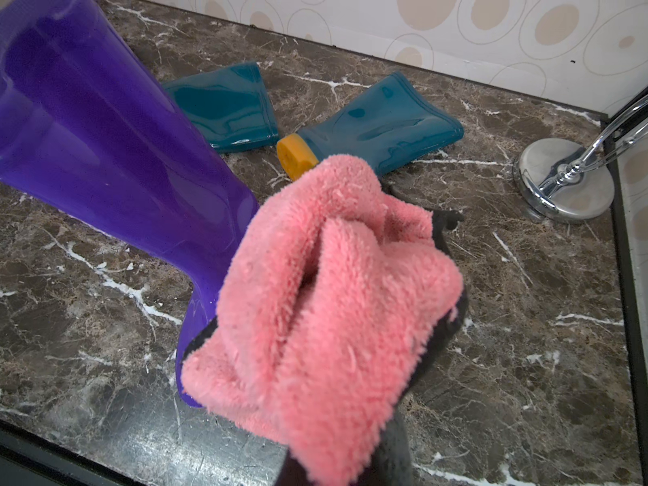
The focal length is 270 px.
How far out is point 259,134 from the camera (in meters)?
0.448

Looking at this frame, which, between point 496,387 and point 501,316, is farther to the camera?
point 501,316

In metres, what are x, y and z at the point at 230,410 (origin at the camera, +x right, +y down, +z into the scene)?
(-0.029, 0.050, 0.088)

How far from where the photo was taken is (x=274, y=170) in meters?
0.447

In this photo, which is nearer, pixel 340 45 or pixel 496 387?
pixel 496 387

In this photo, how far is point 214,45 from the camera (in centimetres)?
56.5

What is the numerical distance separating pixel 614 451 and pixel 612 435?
0.014 metres

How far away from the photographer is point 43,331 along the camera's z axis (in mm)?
354

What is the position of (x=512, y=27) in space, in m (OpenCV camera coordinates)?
(0.335, -0.356, 0.467)

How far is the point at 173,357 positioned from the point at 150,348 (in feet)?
0.106

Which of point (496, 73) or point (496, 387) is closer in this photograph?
point (496, 387)

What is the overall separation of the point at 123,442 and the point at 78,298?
182 millimetres

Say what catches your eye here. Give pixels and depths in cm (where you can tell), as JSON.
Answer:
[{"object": "pink cloth", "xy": [324, 302], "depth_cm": 6.7}, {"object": "chrome wire stand", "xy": [563, 185]}]

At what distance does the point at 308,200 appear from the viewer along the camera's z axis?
0.082 m

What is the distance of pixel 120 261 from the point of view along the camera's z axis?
388 mm

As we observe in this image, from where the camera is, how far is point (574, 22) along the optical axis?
43.3 centimetres

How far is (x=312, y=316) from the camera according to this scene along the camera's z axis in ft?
0.218

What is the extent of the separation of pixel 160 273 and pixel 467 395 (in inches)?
16.72
